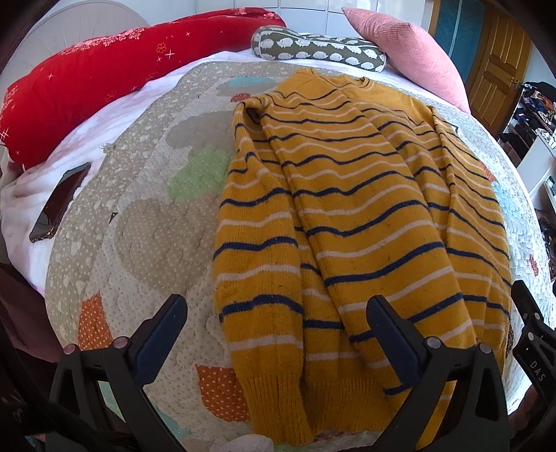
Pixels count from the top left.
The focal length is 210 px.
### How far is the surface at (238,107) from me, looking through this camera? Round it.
~19 cm

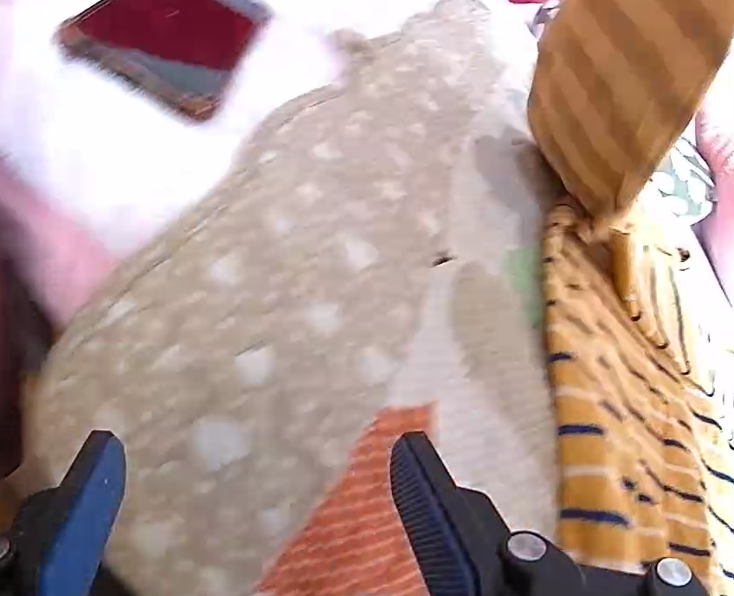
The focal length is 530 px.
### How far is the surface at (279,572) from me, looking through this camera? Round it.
~15 cm

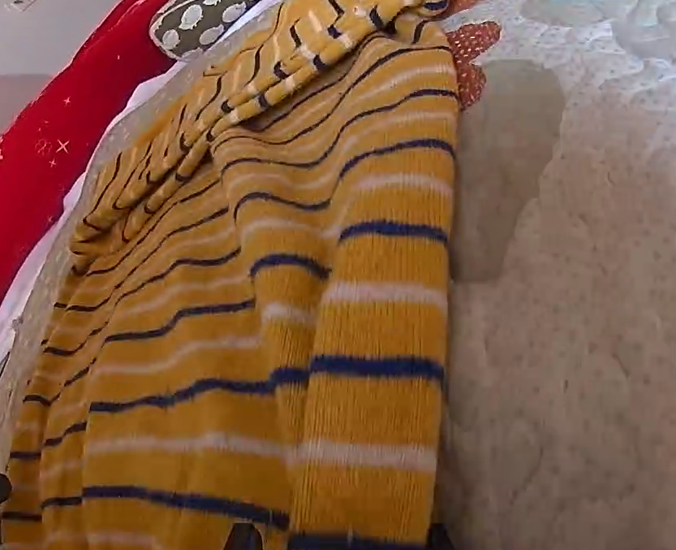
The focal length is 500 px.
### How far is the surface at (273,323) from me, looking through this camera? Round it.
~14 cm

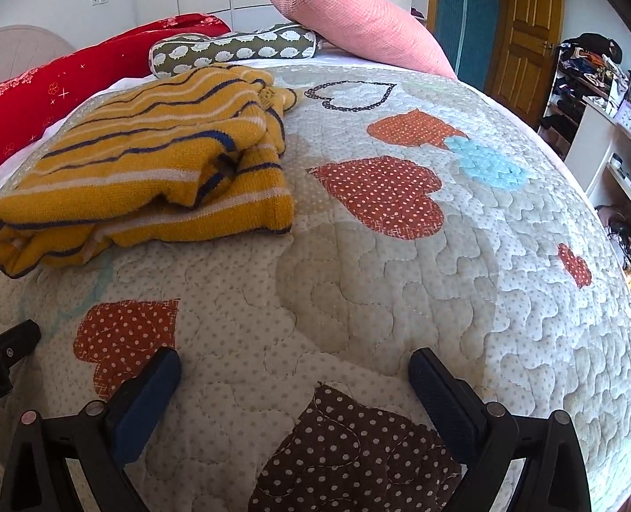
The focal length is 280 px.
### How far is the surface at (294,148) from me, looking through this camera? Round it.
~21 cm

